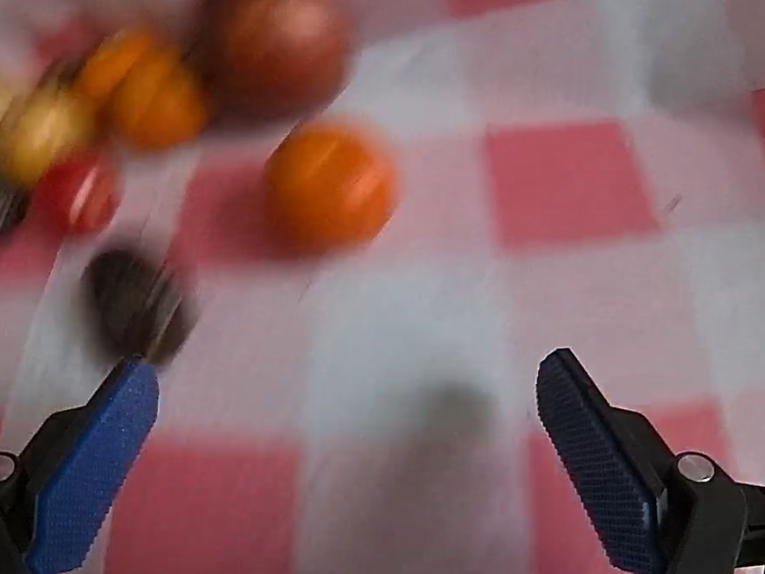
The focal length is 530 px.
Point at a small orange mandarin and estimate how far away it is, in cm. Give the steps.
Position in the image: (330, 180)
Edge pixels: (266, 195), (394, 172)
Apparent size = √((394 − 266)² + (195 − 172)²) = 130 px
Actual size ≈ 3.7 cm
Distance from the camera = focal length × actual size / apparent size = 530 × 3.7 / 130 = 15.1 cm
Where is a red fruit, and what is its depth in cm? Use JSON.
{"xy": [80, 192], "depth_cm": 17.5}
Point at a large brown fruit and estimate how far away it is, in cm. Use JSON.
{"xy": [277, 28], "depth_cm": 17.1}
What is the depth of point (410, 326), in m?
0.147
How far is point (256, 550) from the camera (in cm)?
11.4
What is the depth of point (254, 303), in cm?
16.2
